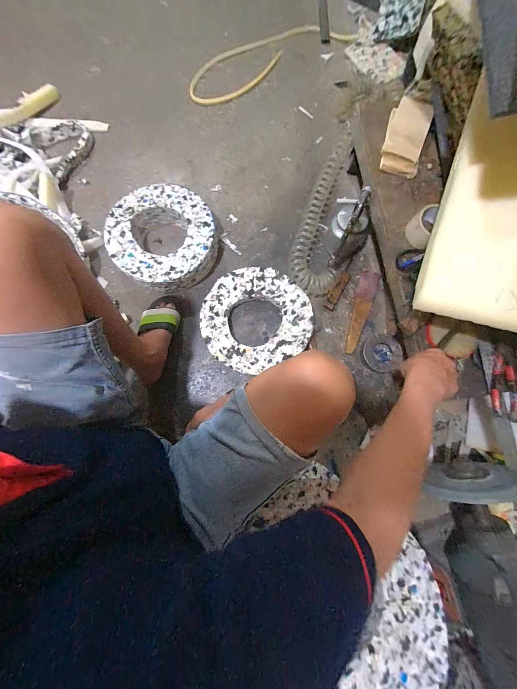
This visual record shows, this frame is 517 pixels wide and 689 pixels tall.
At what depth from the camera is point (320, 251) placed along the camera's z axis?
785 mm

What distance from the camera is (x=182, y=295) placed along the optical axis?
761mm

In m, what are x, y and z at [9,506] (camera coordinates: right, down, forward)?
(-0.307, 0.200, 0.307)

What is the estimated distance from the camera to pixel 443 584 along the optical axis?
1.643ft

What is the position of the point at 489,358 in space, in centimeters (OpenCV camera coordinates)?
(49.2, 3.1, 51.9)

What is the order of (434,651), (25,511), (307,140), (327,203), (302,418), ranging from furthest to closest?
(307,140)
(327,203)
(434,651)
(25,511)
(302,418)

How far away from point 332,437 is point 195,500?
42.5 centimetres

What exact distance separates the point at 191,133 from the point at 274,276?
2.127ft

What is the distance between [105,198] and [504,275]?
1.111 metres

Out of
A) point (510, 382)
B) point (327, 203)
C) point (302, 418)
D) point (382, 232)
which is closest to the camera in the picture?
point (302, 418)

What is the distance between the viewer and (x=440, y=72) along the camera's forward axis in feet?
2.113

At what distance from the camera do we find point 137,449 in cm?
39.6

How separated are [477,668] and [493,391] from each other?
53.3cm

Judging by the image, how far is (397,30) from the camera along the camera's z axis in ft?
2.857

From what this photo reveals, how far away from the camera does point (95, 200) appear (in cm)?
85.3

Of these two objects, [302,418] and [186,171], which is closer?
[302,418]

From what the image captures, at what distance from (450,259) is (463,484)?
39.7cm

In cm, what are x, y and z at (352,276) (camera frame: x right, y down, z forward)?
(29.7, -21.3, 76.9)

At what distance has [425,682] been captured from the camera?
34.1 cm

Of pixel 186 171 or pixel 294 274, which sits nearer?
pixel 294 274

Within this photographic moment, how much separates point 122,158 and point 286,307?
0.790m

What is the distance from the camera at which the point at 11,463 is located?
17.8 cm

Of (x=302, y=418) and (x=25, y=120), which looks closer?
(x=302, y=418)
